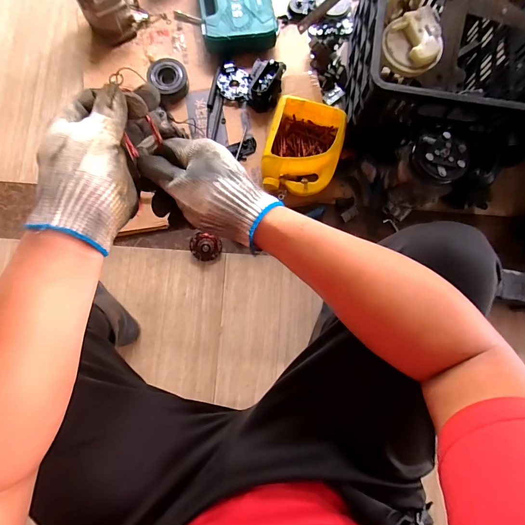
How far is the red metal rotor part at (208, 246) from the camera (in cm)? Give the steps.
Edge pixels: (189, 246), (222, 247)
True size ≈ 8.2 cm
Size in the image = √((222 − 189)² + (247 − 246)²) = 33 px
Focal length ≈ 320 px
Depth = focal length × true size ÷ size in the image = 320 × 8.2 ÷ 33 = 79.5 cm
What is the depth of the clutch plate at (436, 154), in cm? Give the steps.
Edge pixels: (410, 157), (469, 157)
True size ≈ 12.3 cm
Size in the image = 469 − 410 = 59 px
Depth = focal length × true size ÷ size in the image = 320 × 12.3 ÷ 59 = 66.7 cm
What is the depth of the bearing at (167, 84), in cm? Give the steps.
Edge pixels: (167, 57), (167, 104)
True size ≈ 12.4 cm
Size in the image = 104 − 57 = 47 px
Depth = focal length × true size ÷ size in the image = 320 × 12.4 ÷ 47 = 84.4 cm
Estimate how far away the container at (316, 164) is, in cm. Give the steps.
Edge pixels: (315, 101), (290, 194)
True size ≈ 23.7 cm
Size in the image = √((315 − 290)² + (194 − 101)²) = 96 px
Depth = focal length × true size ÷ size in the image = 320 × 23.7 ÷ 96 = 79.0 cm
